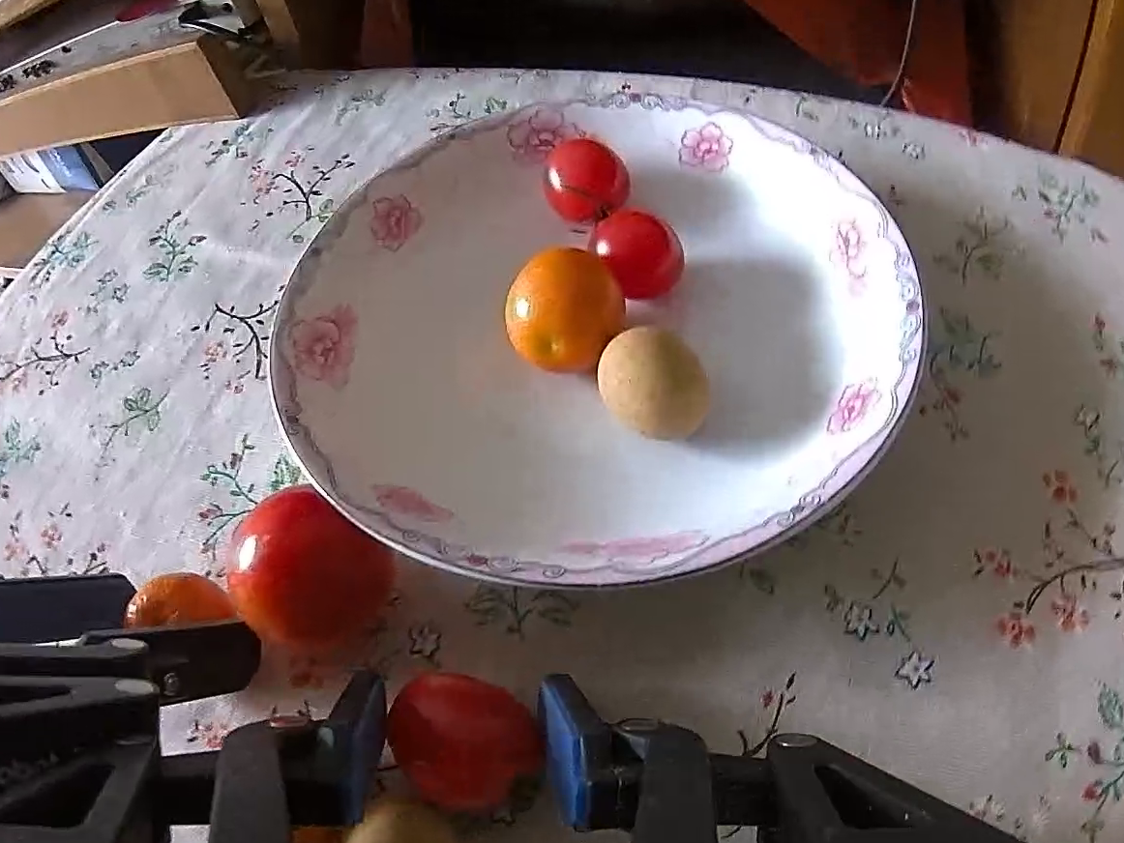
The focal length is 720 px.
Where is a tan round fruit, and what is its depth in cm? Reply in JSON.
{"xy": [653, 381], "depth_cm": 16.9}
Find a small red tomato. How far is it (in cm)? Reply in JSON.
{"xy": [464, 741], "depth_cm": 12.9}
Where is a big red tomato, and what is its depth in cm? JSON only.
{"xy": [310, 567], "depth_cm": 16.6}
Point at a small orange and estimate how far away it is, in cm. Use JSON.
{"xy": [179, 601], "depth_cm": 18.1}
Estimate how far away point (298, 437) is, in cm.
18.3
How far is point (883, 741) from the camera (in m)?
0.142
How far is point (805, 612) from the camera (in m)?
0.161
